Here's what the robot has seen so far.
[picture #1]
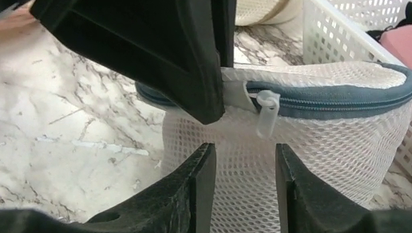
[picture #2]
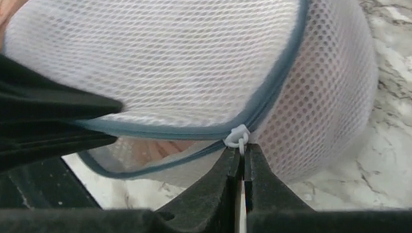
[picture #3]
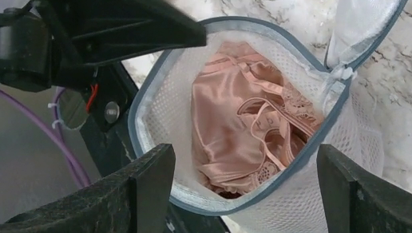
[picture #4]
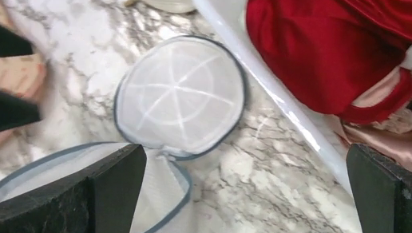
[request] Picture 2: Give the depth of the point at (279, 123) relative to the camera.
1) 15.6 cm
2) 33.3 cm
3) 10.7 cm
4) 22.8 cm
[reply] 1)
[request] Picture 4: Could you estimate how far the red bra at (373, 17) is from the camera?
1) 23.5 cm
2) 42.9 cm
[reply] 1)
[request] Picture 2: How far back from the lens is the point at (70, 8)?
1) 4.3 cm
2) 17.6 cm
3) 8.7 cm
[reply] 2)
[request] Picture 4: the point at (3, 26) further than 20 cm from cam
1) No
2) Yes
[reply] 2)
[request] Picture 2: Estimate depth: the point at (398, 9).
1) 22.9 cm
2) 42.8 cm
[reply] 1)
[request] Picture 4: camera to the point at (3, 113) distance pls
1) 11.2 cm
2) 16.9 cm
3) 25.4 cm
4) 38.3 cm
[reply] 3)
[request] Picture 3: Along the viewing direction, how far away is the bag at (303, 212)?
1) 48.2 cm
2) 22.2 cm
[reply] 2)
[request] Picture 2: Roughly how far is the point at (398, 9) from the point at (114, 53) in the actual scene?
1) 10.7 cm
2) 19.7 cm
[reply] 2)
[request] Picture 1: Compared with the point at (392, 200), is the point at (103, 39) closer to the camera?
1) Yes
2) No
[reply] 1)
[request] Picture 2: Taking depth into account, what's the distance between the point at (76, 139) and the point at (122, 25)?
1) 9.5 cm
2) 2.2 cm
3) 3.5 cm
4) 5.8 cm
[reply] 4)
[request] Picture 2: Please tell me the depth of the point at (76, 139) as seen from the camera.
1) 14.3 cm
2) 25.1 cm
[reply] 1)
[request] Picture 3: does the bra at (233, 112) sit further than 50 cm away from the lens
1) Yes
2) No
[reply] 2)
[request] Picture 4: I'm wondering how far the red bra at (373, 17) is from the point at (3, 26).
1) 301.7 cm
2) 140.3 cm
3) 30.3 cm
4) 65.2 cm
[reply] 3)
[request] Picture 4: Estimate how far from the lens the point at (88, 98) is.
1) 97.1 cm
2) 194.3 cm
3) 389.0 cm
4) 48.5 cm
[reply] 4)
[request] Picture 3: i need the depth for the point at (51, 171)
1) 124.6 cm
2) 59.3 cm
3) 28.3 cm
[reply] 2)
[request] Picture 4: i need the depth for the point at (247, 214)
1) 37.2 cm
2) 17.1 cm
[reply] 1)
